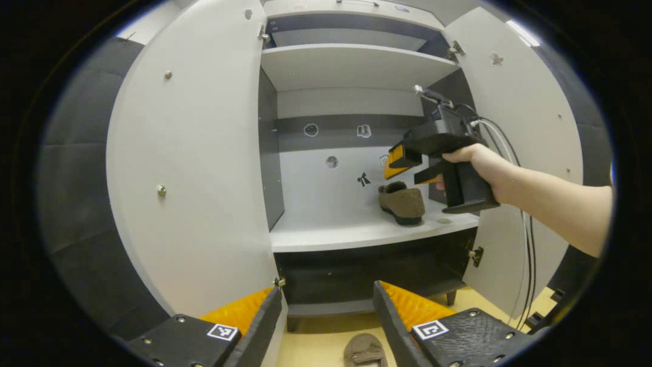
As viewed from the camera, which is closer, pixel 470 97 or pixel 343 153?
pixel 470 97

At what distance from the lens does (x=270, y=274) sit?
281 mm

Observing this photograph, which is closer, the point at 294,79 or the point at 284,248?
the point at 284,248

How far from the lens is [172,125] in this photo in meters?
0.10

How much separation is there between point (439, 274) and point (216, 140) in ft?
1.90

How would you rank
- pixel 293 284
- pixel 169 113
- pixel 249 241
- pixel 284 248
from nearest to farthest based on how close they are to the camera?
pixel 169 113, pixel 249 241, pixel 284 248, pixel 293 284

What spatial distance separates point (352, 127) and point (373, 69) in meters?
0.21

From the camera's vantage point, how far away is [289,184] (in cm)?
55.9

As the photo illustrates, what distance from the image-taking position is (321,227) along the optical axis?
16.12 inches

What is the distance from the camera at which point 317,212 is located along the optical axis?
540 mm

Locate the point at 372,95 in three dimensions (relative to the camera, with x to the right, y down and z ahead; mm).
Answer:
(147, -314, 532)

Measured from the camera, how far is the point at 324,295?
394 mm

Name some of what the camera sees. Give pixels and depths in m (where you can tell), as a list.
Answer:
- cabinet shelf (356, 233): 0.356 m
- floor (314, 363)

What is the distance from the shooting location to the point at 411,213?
0.35 meters

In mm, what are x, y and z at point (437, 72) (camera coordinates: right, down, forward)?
(315, -356, 385)

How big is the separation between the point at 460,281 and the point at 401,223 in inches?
10.80

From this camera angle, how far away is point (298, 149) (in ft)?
1.79

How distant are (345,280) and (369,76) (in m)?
0.64
